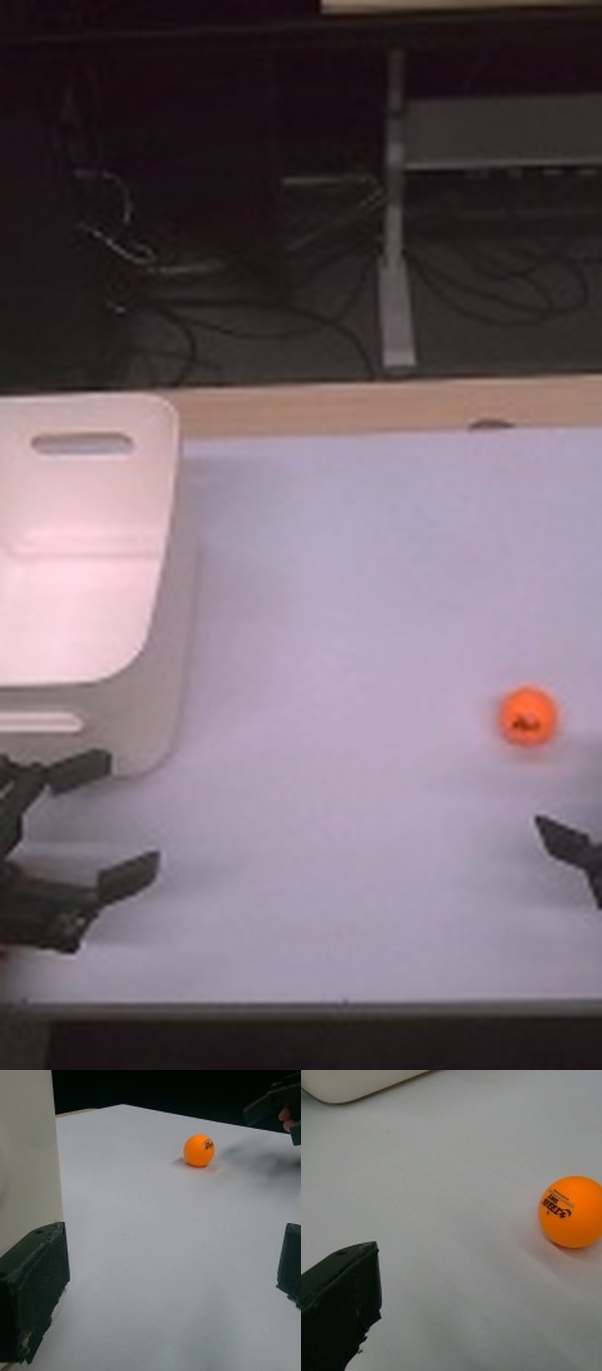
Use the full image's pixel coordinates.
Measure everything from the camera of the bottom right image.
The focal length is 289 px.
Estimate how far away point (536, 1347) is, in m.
0.132
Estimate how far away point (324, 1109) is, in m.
0.296
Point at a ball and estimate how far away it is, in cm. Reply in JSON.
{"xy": [574, 1211], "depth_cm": 14.4}
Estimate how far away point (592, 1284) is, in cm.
15.2
